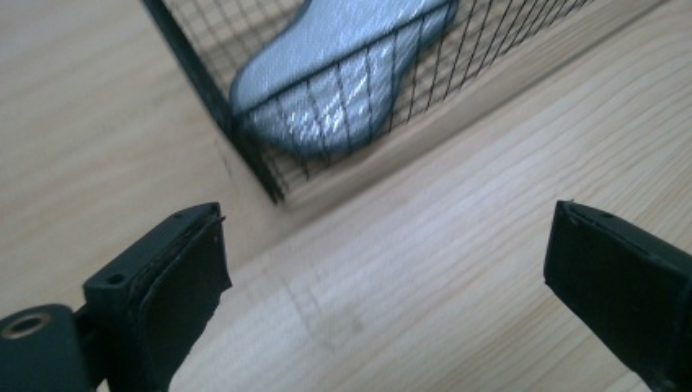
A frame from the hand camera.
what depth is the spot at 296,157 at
22.4 cm
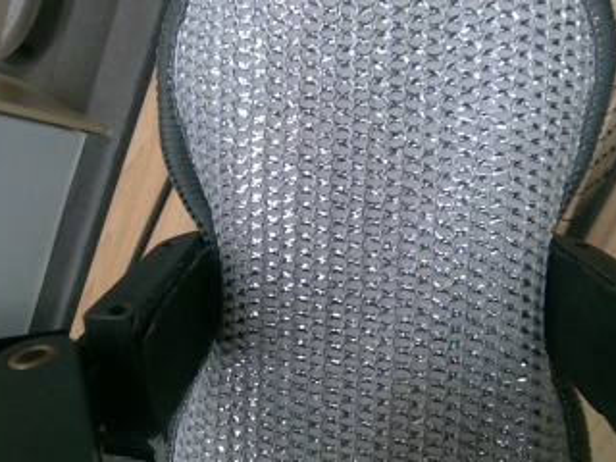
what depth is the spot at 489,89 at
7.7 cm
